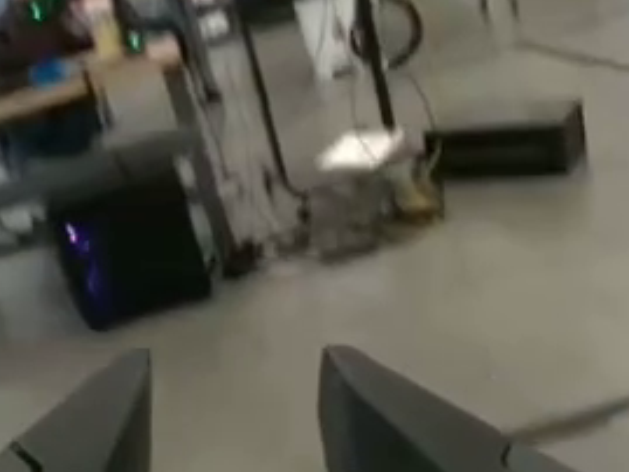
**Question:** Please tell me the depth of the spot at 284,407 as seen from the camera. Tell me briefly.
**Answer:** I'd estimate 204 centimeters.

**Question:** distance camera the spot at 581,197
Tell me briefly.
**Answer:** 289 centimeters, roughly.

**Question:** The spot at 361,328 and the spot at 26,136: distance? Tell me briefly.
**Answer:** My estimate is 151 centimeters.

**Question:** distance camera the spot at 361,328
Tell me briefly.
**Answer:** Around 234 centimeters.

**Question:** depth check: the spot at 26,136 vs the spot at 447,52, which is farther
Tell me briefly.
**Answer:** The spot at 447,52 is further.

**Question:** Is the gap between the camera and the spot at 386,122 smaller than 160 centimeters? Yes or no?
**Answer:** no

